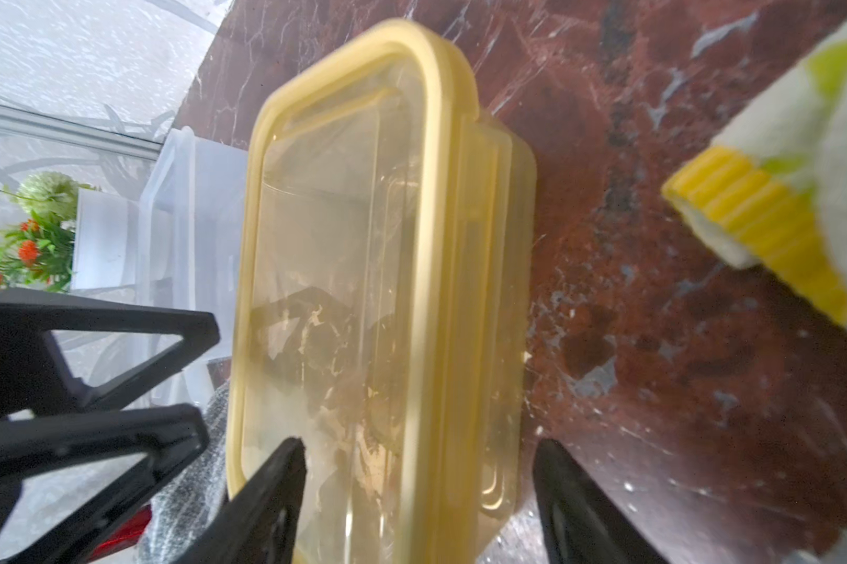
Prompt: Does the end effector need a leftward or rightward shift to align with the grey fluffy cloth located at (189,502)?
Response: left

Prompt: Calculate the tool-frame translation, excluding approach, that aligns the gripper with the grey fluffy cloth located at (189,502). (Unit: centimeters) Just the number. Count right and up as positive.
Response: (-14.6, -14.6)

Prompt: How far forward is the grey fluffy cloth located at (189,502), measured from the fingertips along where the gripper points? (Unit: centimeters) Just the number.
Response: 7.1

